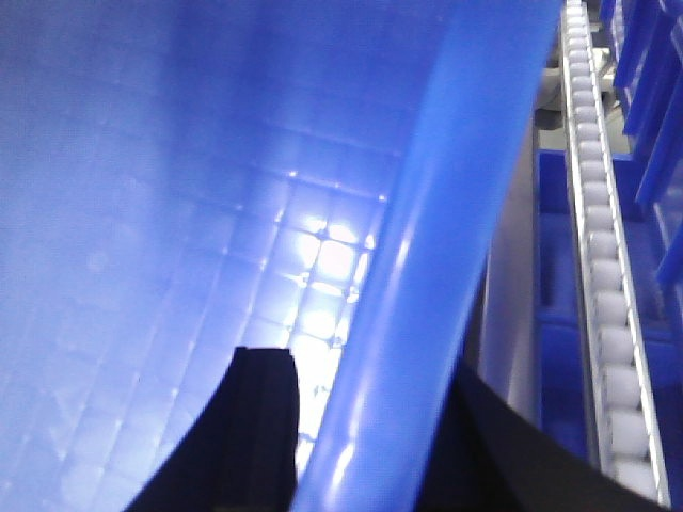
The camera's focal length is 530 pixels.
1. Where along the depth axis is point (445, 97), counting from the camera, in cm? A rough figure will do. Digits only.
7
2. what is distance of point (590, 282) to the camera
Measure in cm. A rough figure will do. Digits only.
44
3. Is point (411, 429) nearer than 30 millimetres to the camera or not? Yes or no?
No.
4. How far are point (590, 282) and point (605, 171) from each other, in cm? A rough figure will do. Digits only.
13
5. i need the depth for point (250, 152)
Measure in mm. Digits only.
256
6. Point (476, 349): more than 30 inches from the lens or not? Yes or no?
No.
